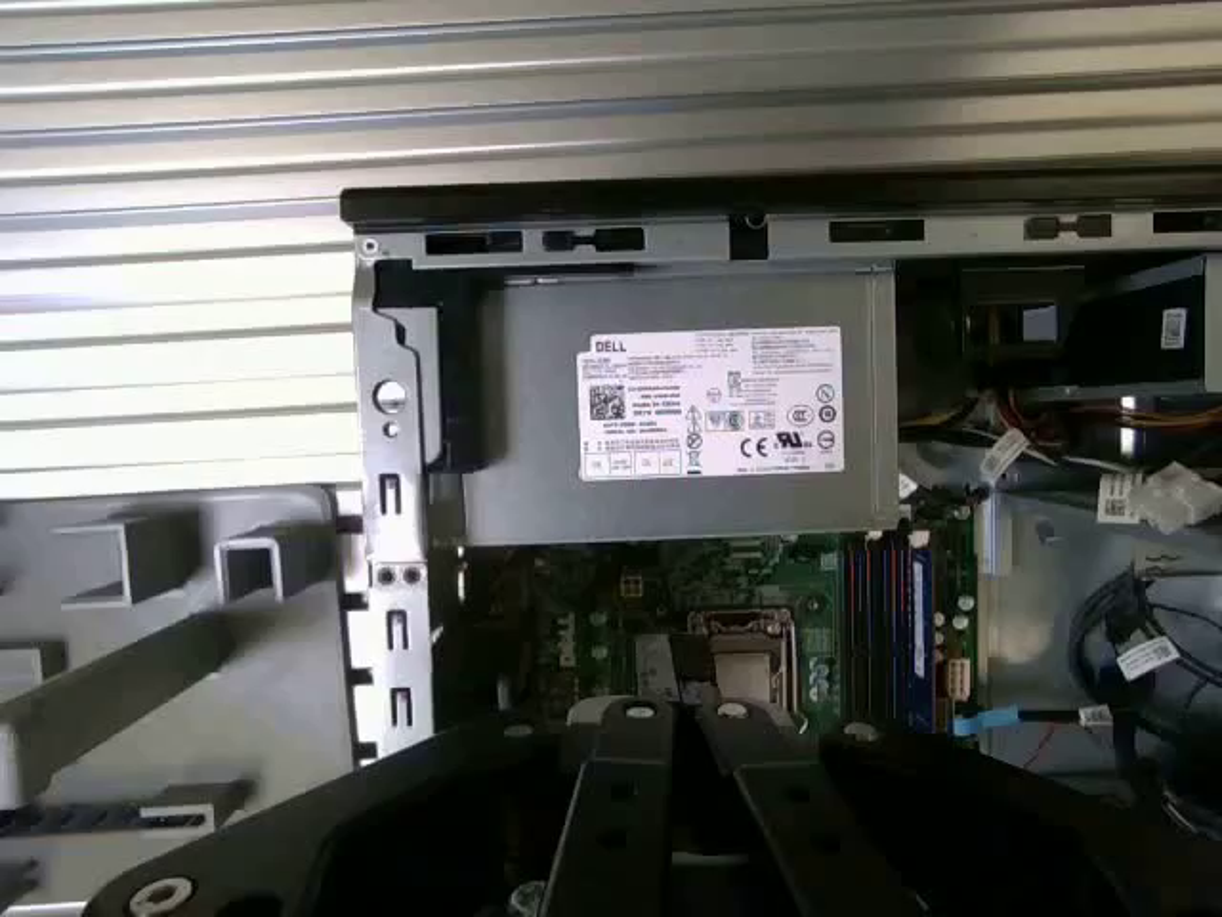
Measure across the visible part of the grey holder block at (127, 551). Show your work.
Physical span ≈ 4.0 cm
Endpoints: (126, 516), (130, 604)
Span in the image = √((130 - 126)² + (604 - 516)²) = 88 px
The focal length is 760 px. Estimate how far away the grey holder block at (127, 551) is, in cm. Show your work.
Depth = focal length × physical span / span in the image = 760 × 4.0 / 88 = 34.5 cm
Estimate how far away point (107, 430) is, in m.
0.376
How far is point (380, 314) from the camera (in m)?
0.206
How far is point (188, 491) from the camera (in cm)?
37.7
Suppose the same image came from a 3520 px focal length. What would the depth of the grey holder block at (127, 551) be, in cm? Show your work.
Depth = focal length × physical span / span in the image = 3520 × 4.0 / 88 = 160.0 cm
